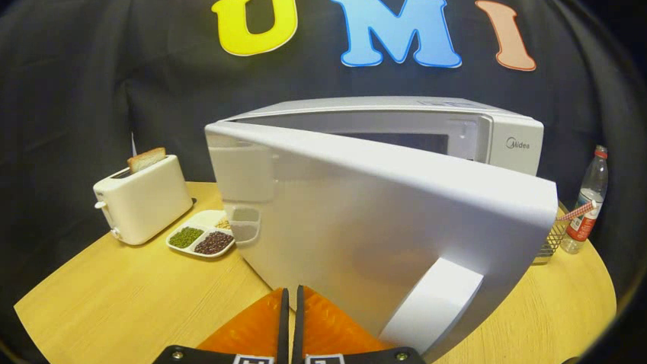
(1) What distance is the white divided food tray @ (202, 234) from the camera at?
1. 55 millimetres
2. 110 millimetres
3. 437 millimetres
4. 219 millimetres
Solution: 3
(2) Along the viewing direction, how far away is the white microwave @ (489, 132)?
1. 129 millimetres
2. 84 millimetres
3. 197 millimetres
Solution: 3
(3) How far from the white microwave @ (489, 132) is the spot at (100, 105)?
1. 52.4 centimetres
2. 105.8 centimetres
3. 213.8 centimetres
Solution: 2
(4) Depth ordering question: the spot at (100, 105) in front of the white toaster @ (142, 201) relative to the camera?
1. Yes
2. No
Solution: 2
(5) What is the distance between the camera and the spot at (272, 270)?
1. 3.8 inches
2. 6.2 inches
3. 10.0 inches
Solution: 3
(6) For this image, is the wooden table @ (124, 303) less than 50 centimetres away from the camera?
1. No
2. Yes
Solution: 2
